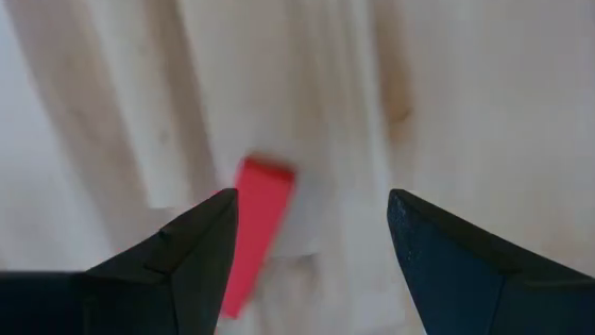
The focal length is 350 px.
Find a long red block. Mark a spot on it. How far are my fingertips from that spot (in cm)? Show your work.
Where the fingertips would meet: at (320, 207), depth: about 11.0 cm
Long red block: at (266, 181), depth: about 16.8 cm
Forward = object depth - fingertip depth = 16.8 - 11.0 = 5.8 cm
Right of the fingertips: about -2.1 cm
Down from the fingertips: about -0.2 cm
Total distance = sqrt(forward^2 + right^2 + down^2) = sqrt(5.8^2 + (-2.1)^2 + (-0.2)^2) = 6.2 cm
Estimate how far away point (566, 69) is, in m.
0.156
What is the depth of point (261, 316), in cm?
20.5
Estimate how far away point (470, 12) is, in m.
0.152
